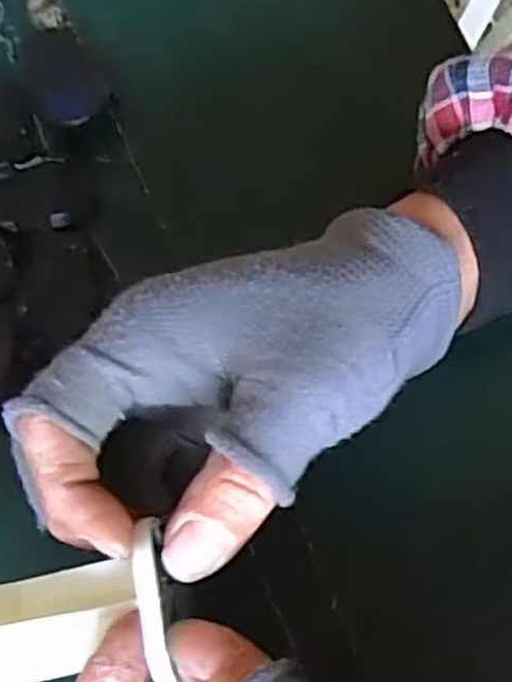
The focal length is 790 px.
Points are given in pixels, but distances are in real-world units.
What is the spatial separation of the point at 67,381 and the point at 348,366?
0.074m

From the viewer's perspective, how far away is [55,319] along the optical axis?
300 mm

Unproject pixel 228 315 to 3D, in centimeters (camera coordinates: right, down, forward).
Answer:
(-0.7, -0.6, 21.5)

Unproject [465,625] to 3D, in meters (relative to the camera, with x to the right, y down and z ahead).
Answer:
(0.087, 0.118, 0.310)

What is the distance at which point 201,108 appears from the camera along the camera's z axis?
342 mm

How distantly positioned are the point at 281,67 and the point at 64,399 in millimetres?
198

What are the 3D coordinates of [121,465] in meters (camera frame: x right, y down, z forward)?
(-0.041, 0.039, 0.243)

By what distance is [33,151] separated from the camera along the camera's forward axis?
33.4 centimetres

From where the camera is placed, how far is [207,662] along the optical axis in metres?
0.186

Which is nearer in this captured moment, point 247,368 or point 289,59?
point 247,368

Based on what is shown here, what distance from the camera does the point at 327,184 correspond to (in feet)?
1.040

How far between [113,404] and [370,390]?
70 mm

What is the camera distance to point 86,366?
212mm

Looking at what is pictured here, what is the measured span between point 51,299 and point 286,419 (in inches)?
5.48

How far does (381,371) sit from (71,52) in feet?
0.723

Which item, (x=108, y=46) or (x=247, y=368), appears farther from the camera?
(x=108, y=46)

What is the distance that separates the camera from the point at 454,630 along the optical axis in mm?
308

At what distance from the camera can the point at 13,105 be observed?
34.5cm

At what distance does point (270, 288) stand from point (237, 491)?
0.056 meters

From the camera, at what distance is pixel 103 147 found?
0.338m
